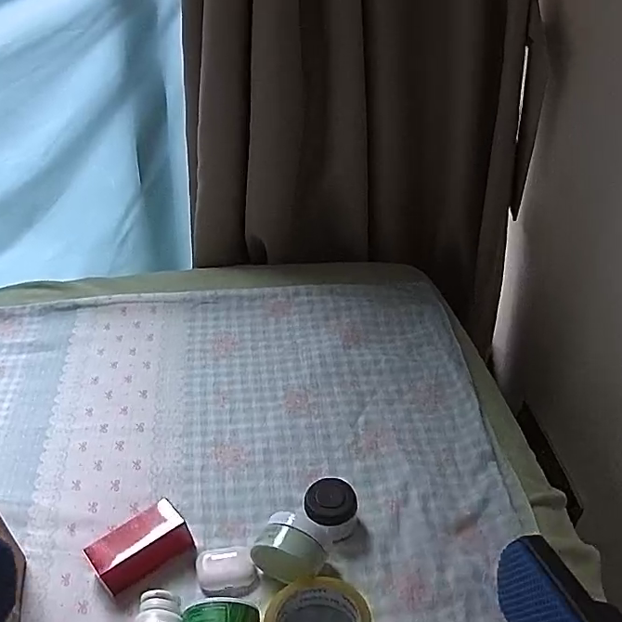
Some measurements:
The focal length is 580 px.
Want the red carton @ <140, 545> farther from the image centre? Push it from which side, right or left?
A. left B. right

B

If this photo were mirrored left to right, would the red carton @ <140, 545> end up on the right half?
A. no B. yes

B

